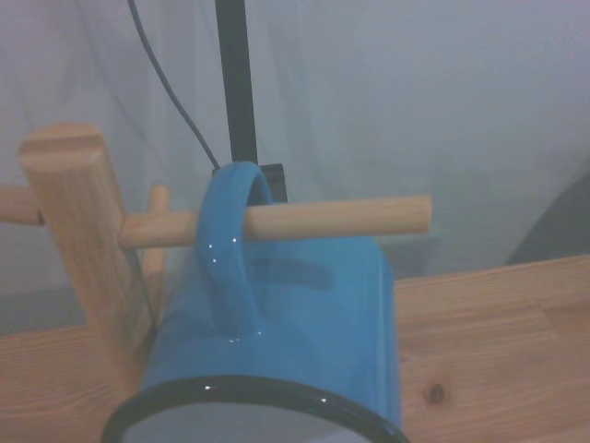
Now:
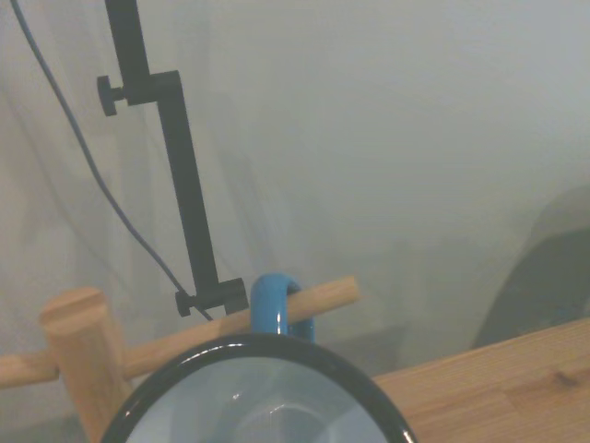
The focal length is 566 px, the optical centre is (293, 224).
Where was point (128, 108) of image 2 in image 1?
out of view
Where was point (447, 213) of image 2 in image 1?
[506, 123]
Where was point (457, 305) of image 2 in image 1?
[497, 224]
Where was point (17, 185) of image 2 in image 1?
[56, 35]
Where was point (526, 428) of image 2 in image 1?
[562, 348]
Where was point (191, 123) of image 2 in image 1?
out of view
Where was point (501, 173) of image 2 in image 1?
[573, 85]
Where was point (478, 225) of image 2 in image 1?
[537, 141]
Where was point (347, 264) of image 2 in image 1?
[390, 166]
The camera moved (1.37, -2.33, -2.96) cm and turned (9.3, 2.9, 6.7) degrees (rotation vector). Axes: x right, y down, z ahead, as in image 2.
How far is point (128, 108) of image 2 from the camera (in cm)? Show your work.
In image 1: out of view, so can't triangulate
Estimated depth ≈ 61.5 cm
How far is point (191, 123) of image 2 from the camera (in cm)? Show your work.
In image 1: out of view, so can't triangulate
Estimated depth ≈ 64.8 cm
